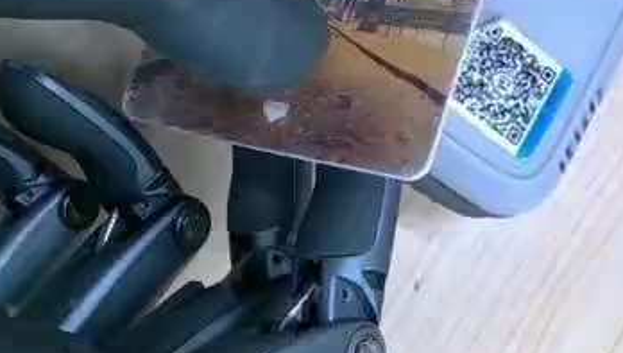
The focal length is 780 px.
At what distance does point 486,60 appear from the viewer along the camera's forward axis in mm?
173

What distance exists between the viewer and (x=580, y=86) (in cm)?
18.1

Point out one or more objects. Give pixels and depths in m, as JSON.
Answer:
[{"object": "sensor", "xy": [557, 13], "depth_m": 0.178}]

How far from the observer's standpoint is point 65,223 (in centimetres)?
14.9

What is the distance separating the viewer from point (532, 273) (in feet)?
0.691

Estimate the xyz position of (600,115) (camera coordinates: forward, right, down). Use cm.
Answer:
(21.5, 8.0, -1.7)

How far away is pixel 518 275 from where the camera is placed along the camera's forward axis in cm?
20.9

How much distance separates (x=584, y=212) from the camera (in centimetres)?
21.5

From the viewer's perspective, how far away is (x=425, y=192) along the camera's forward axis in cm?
19.3

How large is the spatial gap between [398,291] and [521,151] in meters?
0.048

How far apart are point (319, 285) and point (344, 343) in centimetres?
1.1

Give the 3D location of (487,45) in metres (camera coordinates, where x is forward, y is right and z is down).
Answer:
(0.173, 0.039, -0.029)

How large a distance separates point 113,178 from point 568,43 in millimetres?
107

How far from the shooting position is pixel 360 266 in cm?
13.0
